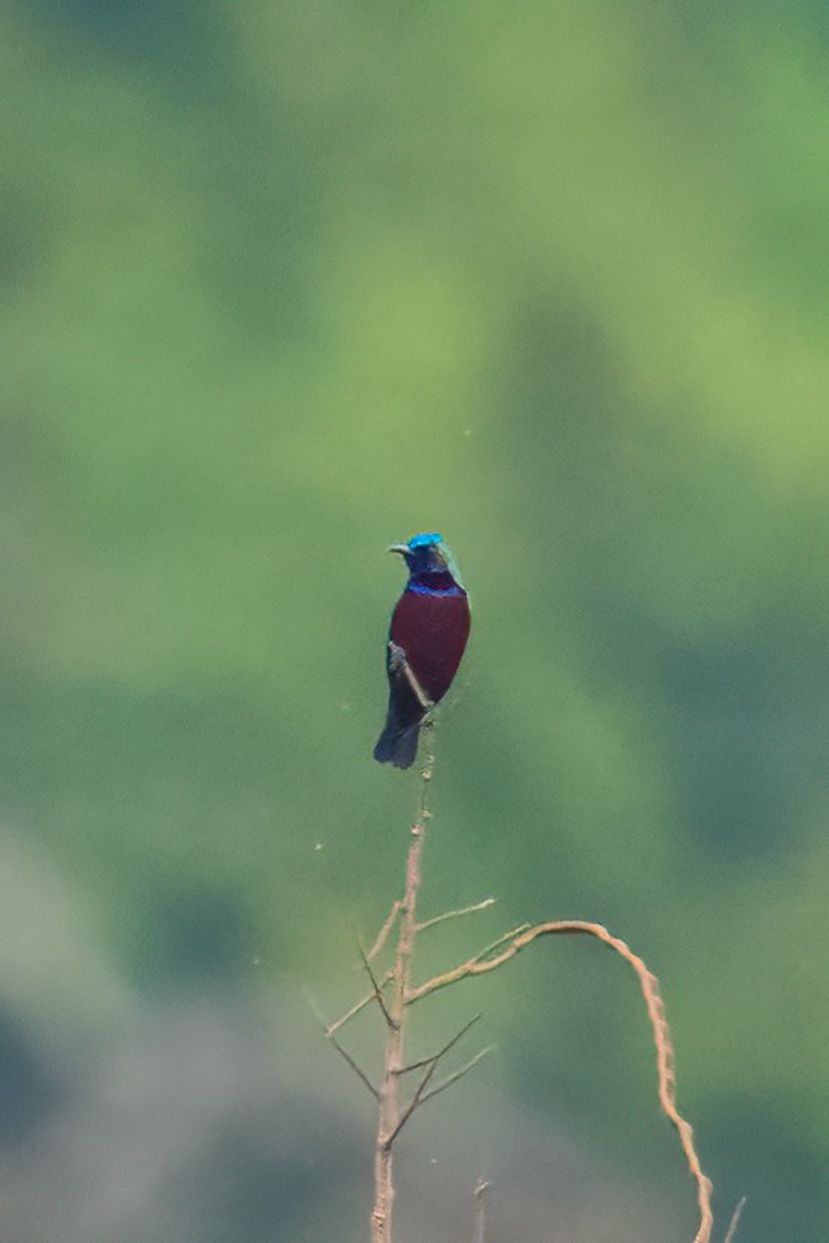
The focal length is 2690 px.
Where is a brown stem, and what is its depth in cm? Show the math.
Location: (398, 1023)
Endpoints: (376, 1242), (430, 754)
Apparent size = sqrt((430 - 376)^2 + (1242 - 754)^2) = 491 px
True size ≈ 17.8 cm
Distance = focal length * true size / apparent size = 2690 * 17.8 / 491 = 97.5 cm
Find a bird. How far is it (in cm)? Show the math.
Location: (422, 644)
Endpoints: (398, 766), (440, 537)
Apparent size = sqrt((440 - 398)^2 + (766 - 537)^2) = 233 px
True size ≈ 10.5 cm
Distance = focal length * true size / apparent size = 2690 * 10.5 / 233 = 121.2 cm
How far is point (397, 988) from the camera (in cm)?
99.0
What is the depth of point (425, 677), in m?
1.19
